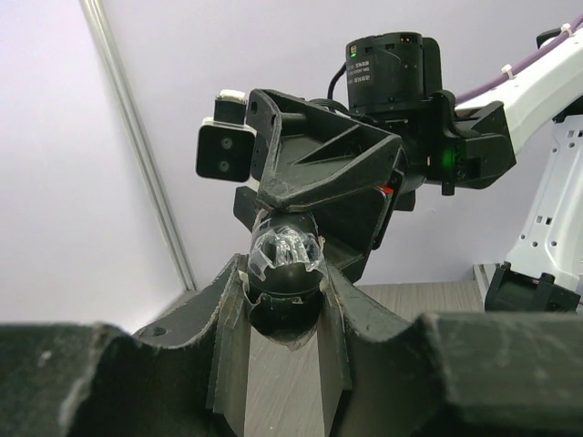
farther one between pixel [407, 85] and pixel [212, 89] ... Pixel [212, 89]
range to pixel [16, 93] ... 64.1 centimetres
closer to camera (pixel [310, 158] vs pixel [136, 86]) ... Pixel [310, 158]
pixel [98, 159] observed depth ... 79.0 centimetres
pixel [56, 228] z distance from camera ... 68.5 centimetres
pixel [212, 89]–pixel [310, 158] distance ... 70.1 centimetres
